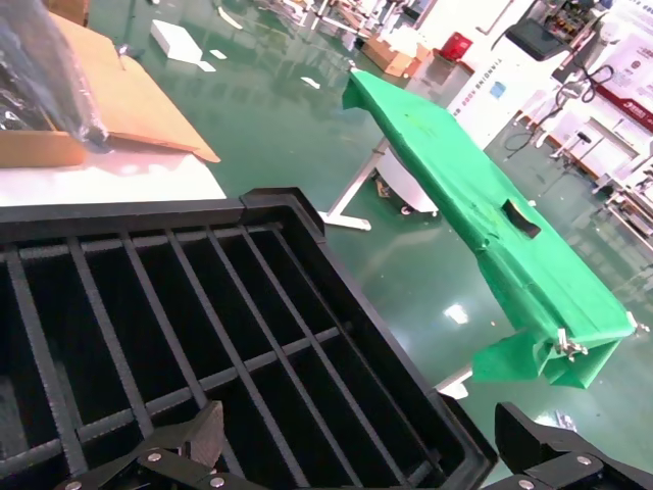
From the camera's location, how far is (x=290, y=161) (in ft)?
7.51

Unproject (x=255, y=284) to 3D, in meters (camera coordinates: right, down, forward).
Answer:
(-0.073, 0.037, 0.401)

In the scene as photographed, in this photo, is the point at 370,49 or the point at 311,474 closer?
the point at 311,474

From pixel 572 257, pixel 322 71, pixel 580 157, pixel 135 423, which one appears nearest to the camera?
pixel 135 423

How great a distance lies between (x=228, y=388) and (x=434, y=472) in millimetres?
185

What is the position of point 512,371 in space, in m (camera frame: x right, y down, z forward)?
(0.452, 0.304, 0.976)

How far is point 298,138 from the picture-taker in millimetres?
2523

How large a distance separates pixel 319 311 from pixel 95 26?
260.1cm

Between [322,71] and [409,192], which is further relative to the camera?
[322,71]

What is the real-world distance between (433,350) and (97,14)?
2.65m

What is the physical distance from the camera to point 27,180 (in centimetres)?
48.2

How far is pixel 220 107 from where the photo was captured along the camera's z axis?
7.583 feet

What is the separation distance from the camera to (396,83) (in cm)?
457.8

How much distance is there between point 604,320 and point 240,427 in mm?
1154

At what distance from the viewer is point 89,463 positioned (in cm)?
23.8

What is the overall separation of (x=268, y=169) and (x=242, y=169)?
0.17 meters

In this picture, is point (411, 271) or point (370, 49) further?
point (370, 49)

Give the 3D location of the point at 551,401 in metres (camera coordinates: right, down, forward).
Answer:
(1.152, 0.798, 2.048)

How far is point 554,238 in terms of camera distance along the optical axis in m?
1.36

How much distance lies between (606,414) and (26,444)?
2755mm

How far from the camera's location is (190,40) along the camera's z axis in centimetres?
259.5

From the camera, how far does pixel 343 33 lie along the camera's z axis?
5028 millimetres

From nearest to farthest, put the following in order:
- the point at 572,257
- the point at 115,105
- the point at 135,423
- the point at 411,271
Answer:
the point at 135,423
the point at 115,105
the point at 572,257
the point at 411,271
